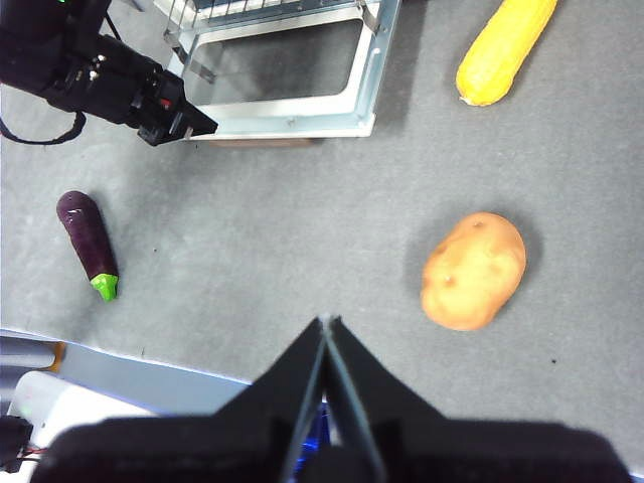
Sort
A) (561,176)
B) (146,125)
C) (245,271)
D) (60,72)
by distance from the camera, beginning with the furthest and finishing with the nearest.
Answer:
(245,271), (146,125), (561,176), (60,72)

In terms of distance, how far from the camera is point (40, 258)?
0.636 meters

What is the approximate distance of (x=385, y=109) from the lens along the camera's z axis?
45.5 cm

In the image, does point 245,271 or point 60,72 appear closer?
point 60,72

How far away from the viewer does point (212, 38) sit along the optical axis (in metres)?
0.555

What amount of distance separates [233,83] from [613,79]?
403 millimetres

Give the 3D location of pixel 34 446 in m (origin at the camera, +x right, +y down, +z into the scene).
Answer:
(-0.367, 0.257, 0.563)

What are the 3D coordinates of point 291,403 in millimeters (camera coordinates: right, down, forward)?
(-7, 30, 83)

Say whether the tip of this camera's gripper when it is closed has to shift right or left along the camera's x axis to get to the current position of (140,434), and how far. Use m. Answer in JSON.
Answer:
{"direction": "left", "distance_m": 0.023}

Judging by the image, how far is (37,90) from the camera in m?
0.333

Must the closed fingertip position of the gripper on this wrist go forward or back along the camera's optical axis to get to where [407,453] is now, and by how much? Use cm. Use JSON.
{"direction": "back", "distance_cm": 8.0}

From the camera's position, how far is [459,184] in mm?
400

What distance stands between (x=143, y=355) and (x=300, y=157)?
28.1 cm

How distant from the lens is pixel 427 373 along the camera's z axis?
36.9 cm

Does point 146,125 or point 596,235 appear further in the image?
point 146,125

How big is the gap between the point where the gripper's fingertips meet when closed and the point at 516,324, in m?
0.262

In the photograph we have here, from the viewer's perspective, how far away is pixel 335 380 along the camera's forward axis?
0.345 feet

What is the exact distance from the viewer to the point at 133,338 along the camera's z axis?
0.521 metres

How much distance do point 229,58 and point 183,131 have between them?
198mm

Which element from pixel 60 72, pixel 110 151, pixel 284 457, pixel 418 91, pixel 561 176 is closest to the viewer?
pixel 284 457

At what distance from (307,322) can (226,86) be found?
0.320m

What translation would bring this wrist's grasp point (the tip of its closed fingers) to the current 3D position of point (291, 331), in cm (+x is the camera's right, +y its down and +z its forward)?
(-3.7, 6.2, 30.2)

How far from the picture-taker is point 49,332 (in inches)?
23.10

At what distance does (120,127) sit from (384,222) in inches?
16.82

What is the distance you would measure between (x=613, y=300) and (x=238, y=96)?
0.443m

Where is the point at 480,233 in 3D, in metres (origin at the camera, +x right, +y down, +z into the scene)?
(0.110, -0.005, 0.334)

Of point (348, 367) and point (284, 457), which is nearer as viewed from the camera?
point (284, 457)
